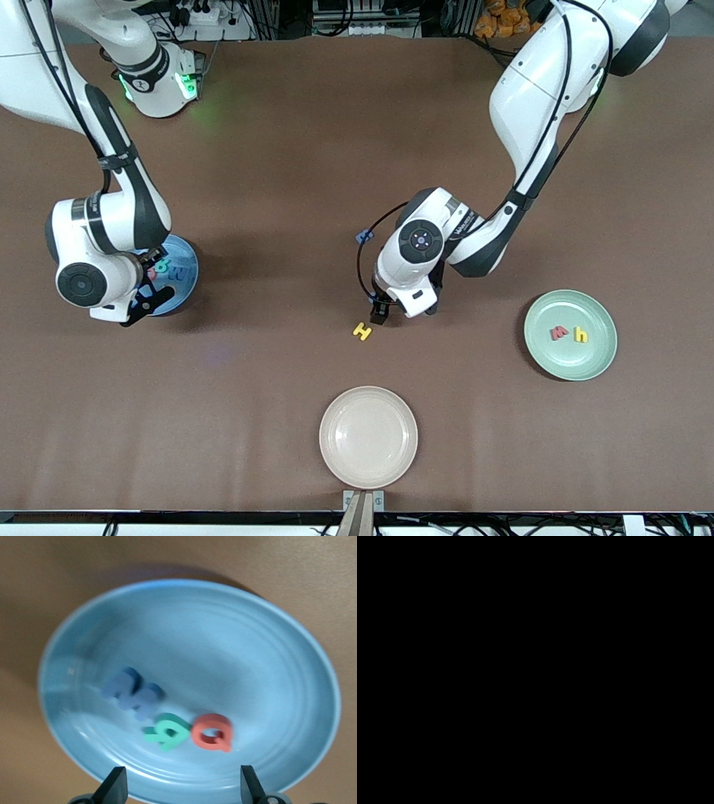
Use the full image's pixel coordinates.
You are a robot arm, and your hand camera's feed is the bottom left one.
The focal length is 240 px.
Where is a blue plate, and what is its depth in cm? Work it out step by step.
Position in the image: (247, 659)
Endpoints: (39, 679), (340, 710)
Size in pixels = √((340 - 39)² + (710 - 679)²) = 303 px
Real size ≈ 18.3 cm
Distance = focal length · real size / size in pixels = 240 · 18.3 / 303 = 14.5 cm
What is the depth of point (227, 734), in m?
0.183
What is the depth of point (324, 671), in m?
0.134
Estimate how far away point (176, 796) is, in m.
0.218
